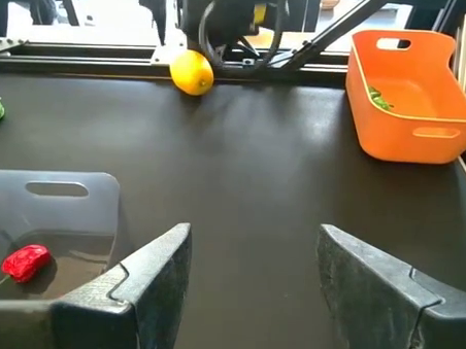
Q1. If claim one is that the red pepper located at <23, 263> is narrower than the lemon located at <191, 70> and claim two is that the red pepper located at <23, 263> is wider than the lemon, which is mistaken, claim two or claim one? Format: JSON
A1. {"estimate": "claim two"}

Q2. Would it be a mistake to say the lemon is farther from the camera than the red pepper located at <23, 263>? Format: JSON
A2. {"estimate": "no"}

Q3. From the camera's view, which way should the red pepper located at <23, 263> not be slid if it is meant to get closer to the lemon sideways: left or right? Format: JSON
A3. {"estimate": "left"}

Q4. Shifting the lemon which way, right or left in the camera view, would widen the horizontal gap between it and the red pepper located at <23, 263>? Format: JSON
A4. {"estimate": "right"}

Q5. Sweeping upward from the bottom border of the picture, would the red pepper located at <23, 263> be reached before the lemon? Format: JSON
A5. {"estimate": "yes"}

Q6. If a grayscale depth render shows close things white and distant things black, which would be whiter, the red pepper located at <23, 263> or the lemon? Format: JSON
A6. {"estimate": "the red pepper"}

